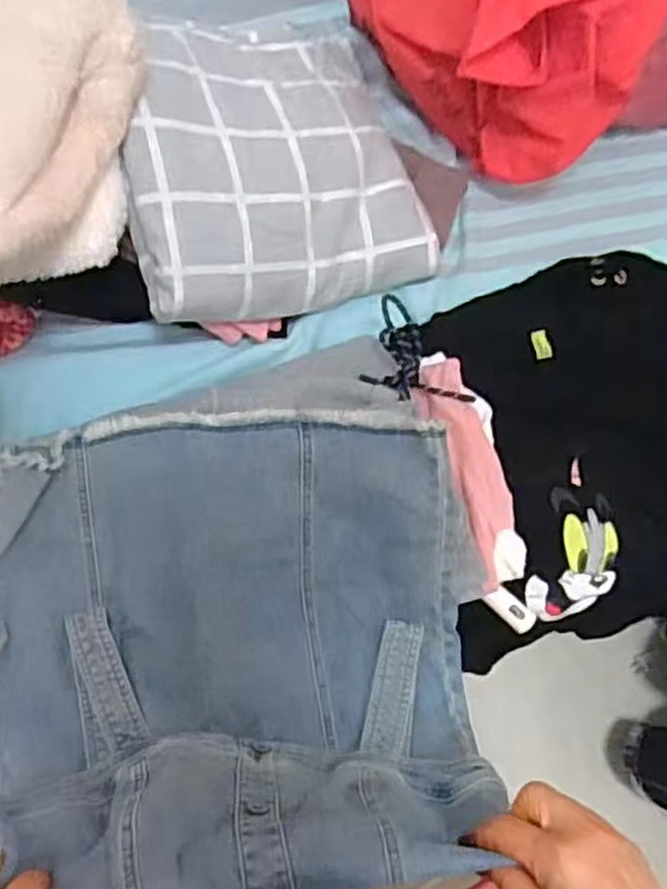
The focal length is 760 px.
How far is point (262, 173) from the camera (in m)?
0.666
